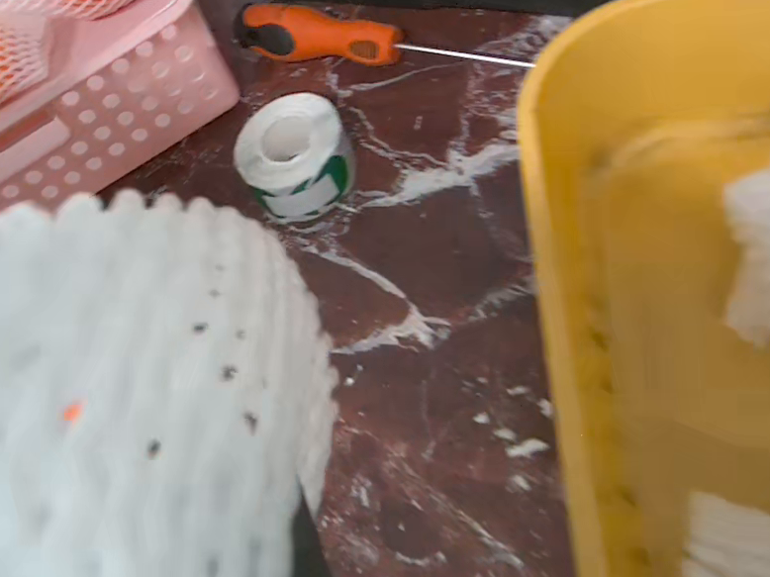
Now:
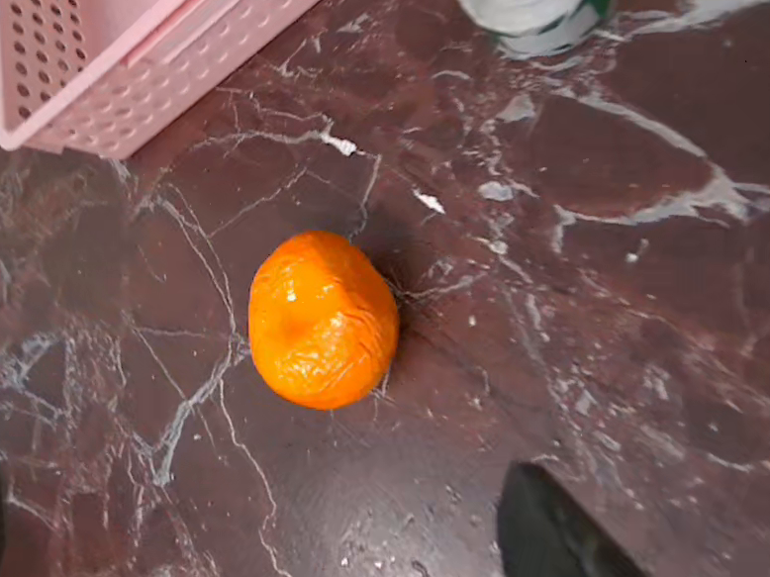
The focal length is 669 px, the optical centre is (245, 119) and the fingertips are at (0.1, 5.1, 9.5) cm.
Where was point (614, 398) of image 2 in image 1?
[326, 510]
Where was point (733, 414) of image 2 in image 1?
[416, 512]
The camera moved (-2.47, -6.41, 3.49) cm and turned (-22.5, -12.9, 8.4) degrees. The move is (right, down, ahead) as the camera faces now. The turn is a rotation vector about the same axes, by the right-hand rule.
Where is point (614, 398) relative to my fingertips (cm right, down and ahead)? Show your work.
In image 1: (326, 510)
Lens distortion: small
Without the rotation = (326, 510) rotated by (22.5, 12.9, -8.4) degrees = (501, 198)
Parallax in y = 198 - 398 = -200 px
Pixels from centre = 198 - 119 = 79 px
Depth = (focal length * move down - pixels from centre * move ahead) / parallax = (669 * (-6.41) - 79 * 3.49) / (-200) = (-4288.29 - 275.71) / (-200) = -4564 / (-200) = 22.8 cm
Right of the camera: about 12.5 cm
Down from the camera: about 8.9 cm
From the fingertips = (right, down, depth) - fingertips = (12.5, 8.9, 22.8) - (0.1, 5.1, 9.5) = (12.4, 3.8, 13.3) cm
Between the fingers? no
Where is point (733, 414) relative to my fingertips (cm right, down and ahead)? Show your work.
In image 1: (416, 512)
Lens distortion: small
Without the rotation = (416, 512) rotated by (22.5, 12.9, -8.4) degrees = (591, 194)
Parallax in y = 194 - 414 = -220 px
Pixels from centre = 194 - 119 = 75 px
Depth = (focal length * move down - pixels from centre * move ahead) / parallax = (669 * (-6.41) - 75 * 3.49) / (-220) = (-4288.29 - 261.75) / (-220) = -4550.04 / (-220) = 20.7 cm
Right of the camera: about 15.2 cm
Down from the camera: about 8.6 cm
From the fingertips = (right, down, depth) - fingertips = (15.2, 8.6, 20.7) - (0.1, 5.1, 9.5) = (15.1, 3.5, 11.2) cm
Between the fingers? no
